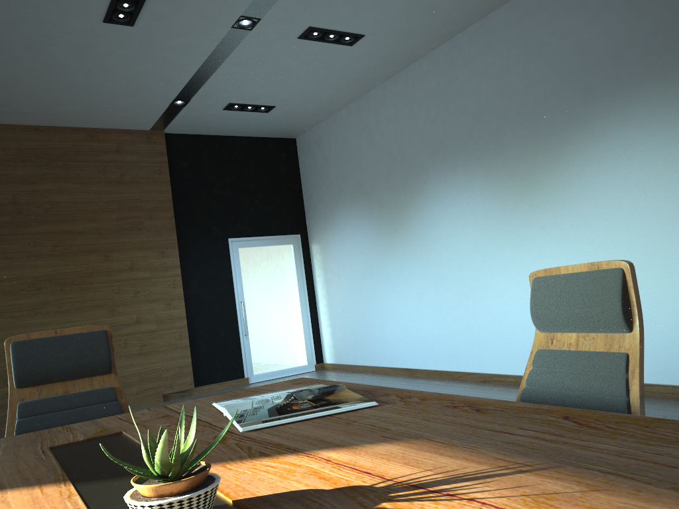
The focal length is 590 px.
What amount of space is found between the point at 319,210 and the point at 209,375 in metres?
2.95

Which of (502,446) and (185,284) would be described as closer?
(502,446)

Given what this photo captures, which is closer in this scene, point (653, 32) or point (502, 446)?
point (502, 446)

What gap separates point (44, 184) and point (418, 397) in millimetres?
7056

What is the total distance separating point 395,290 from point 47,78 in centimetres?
459

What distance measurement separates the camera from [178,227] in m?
8.29

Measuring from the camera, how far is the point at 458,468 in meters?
1.00

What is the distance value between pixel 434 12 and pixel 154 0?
260 centimetres

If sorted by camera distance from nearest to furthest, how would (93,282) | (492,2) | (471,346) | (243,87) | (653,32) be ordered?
1. (653,32)
2. (492,2)
3. (471,346)
4. (243,87)
5. (93,282)

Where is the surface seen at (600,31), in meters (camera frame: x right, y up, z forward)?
(2.16, 2.07, 4.86)

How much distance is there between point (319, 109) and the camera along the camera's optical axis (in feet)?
26.7

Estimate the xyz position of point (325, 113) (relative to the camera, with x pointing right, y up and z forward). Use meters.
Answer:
(-0.19, 2.39, 8.34)

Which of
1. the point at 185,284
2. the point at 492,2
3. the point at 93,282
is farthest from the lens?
the point at 185,284

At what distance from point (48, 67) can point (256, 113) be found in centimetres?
278

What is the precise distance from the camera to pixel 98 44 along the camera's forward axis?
5.45 metres

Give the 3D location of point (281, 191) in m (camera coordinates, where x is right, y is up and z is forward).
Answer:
(-0.91, 1.42, 9.19)

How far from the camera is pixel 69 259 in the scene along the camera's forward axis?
7427 mm

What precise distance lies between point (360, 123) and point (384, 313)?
2567 millimetres

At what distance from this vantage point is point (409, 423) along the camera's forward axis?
1.38m

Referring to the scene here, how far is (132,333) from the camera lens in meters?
7.75

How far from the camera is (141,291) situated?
7.85 metres

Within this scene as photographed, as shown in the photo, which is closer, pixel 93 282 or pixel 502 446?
pixel 502 446

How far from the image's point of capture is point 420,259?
7.08 m
